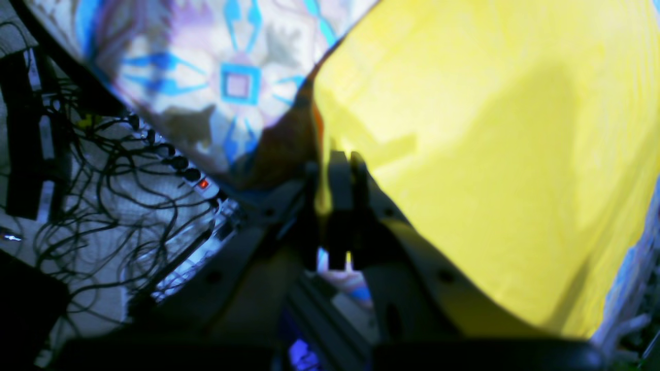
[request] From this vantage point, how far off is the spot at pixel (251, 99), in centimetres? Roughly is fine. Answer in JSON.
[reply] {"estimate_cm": 11}
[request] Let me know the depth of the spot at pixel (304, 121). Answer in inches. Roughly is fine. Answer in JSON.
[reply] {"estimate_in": 5}
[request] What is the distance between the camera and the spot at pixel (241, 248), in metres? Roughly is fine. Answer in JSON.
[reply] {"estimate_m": 0.07}
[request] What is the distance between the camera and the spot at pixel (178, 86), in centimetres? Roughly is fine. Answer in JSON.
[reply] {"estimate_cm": 10}
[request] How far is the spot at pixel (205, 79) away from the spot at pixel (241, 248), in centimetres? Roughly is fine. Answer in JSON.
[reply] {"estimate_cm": 7}
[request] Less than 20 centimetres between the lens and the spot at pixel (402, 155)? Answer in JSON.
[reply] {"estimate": true}
